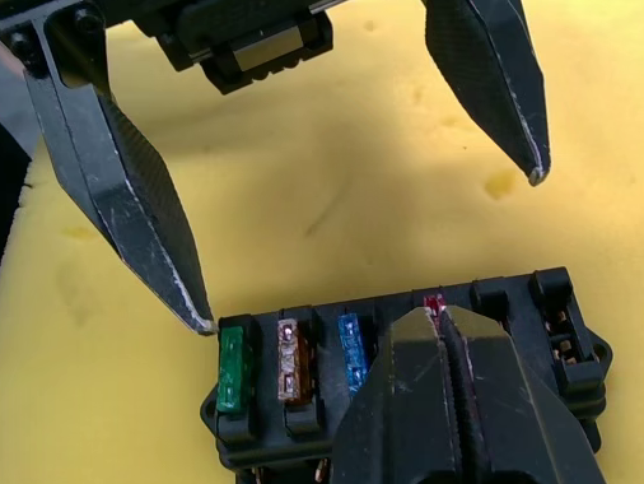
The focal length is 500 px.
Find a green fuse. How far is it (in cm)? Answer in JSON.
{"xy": [236, 352], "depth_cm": 11.9}
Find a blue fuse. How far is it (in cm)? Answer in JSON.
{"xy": [349, 322], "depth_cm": 12.2}
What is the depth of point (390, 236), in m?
0.170
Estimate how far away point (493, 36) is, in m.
0.106
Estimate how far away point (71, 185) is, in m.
0.094
